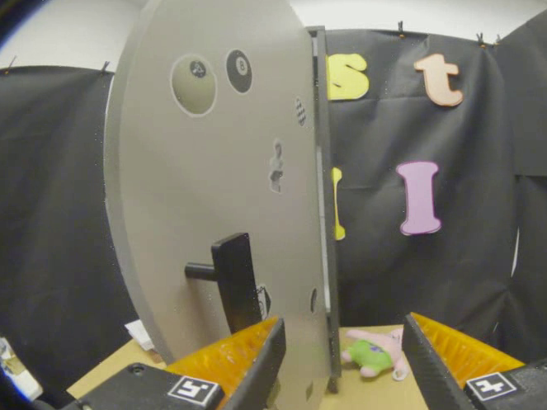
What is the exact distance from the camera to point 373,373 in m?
0.54

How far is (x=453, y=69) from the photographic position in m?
0.82

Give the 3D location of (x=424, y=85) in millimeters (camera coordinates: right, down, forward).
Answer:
(577, -583, 878)

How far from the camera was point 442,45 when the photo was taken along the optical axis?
831 millimetres

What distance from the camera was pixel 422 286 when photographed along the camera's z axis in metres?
0.95

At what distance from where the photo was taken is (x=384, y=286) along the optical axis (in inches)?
39.69

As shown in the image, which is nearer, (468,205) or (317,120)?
(317,120)

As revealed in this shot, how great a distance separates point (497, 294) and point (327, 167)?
3.535 ft

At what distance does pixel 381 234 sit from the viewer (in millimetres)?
985

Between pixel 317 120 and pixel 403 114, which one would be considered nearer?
pixel 317 120

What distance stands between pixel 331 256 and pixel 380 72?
3.075 feet

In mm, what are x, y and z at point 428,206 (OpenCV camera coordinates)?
(588, 0, 913)

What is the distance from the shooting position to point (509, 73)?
0.68 metres

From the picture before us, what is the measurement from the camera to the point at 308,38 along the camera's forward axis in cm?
41.3

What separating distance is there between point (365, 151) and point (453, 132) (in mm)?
374

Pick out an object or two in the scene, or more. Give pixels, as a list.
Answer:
- dark handle (234, 284)
- shoe cabinet door (219, 187)

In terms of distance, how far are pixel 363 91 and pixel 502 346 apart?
145.4cm
